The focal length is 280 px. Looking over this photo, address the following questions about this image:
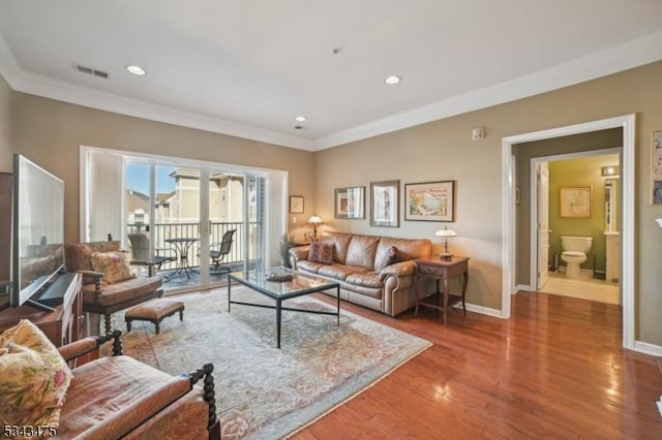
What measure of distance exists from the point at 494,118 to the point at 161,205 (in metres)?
5.06

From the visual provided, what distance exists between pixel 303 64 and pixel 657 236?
3.77 metres

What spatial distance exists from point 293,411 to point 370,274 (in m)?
2.35

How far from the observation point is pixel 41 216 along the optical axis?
6.91 ft

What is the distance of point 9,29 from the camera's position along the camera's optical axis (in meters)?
2.45

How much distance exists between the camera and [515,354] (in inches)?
105

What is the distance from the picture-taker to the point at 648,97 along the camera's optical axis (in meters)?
2.65

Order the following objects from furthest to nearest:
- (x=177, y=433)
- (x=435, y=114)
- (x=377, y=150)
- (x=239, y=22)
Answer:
(x=377, y=150)
(x=435, y=114)
(x=239, y=22)
(x=177, y=433)

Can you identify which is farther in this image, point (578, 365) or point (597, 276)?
point (597, 276)

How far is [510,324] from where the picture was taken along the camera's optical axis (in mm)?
3410

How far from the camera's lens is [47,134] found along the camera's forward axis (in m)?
3.45

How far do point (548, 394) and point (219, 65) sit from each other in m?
4.16

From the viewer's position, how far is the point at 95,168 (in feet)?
12.4

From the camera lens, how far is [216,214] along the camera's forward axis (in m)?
5.92

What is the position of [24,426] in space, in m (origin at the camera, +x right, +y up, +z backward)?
(-0.99, -0.67, -0.92)

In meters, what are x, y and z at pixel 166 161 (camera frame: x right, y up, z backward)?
(-2.54, 0.90, -4.37)

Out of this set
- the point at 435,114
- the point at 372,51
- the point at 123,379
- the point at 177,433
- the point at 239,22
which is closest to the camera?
the point at 177,433

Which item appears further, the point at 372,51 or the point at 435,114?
the point at 435,114

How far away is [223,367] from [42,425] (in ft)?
5.09

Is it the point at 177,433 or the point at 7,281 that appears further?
the point at 7,281

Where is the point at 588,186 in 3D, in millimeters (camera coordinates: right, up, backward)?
(5459, 714, -6023)

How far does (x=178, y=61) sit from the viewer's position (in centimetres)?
294

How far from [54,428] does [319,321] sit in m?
2.59
